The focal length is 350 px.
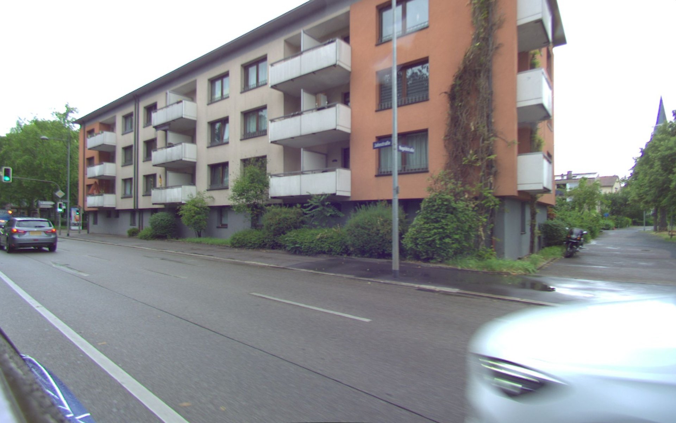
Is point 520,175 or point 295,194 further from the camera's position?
point 295,194

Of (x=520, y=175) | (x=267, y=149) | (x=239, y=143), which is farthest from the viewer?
(x=239, y=143)

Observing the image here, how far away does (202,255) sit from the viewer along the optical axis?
52.2 feet

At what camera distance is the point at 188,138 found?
25.8 metres

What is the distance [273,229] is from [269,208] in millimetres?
964

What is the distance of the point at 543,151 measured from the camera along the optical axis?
37.8 ft

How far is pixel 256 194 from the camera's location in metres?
18.1

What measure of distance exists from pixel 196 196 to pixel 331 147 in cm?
1108

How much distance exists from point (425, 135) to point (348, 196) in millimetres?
4123

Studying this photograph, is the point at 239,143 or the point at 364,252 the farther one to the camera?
the point at 239,143

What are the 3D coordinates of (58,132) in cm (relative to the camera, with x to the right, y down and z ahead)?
(-3865, -1074, 4954)

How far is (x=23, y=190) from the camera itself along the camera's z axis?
5318cm

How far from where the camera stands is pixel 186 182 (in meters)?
25.6

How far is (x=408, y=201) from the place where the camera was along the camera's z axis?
14739 millimetres

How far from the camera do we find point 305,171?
53.2ft

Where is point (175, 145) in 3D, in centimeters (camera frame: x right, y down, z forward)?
(-1120, -451, 2506)

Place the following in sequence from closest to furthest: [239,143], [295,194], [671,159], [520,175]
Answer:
[520,175]
[295,194]
[239,143]
[671,159]

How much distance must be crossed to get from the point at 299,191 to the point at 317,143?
3.02 m

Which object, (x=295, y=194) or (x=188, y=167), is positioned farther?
(x=188, y=167)

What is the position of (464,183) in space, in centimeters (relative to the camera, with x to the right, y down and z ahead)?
(466, -93, 1239)

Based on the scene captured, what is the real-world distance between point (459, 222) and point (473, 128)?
134 inches

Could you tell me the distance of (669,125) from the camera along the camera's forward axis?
30860mm

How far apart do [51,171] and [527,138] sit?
58.6 m
